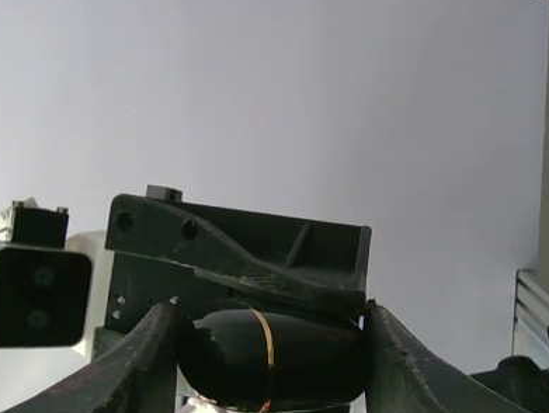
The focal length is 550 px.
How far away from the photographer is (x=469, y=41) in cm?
69.8

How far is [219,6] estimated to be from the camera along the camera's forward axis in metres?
0.716

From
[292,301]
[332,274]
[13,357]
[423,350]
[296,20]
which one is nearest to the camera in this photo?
[423,350]

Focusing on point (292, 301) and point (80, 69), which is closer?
point (292, 301)

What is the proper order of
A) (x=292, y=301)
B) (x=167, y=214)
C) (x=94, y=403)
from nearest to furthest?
(x=94, y=403)
(x=292, y=301)
(x=167, y=214)

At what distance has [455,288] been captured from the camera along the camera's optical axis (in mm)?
761

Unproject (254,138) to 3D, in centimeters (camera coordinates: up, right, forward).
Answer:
(9.0, -2.5, 74.3)

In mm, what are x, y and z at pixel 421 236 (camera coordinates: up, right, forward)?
(-42, 203, 750)

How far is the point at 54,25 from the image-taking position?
29.01 inches

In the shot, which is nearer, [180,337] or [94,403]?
[94,403]

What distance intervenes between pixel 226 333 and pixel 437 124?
2.158ft

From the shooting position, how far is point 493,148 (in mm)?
720

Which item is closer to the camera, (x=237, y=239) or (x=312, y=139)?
(x=237, y=239)

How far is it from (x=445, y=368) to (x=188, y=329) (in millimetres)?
58

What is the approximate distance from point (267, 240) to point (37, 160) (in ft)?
2.152

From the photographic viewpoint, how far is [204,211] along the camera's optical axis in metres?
0.213

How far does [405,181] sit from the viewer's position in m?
0.738

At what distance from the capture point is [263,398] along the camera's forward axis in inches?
4.54

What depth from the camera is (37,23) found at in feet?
2.421

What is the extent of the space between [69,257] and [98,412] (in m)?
0.171

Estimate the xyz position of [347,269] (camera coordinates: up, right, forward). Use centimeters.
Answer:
(-2.2, 2.6, 19.3)

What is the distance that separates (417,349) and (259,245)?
10.6cm

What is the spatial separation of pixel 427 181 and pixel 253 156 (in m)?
0.236
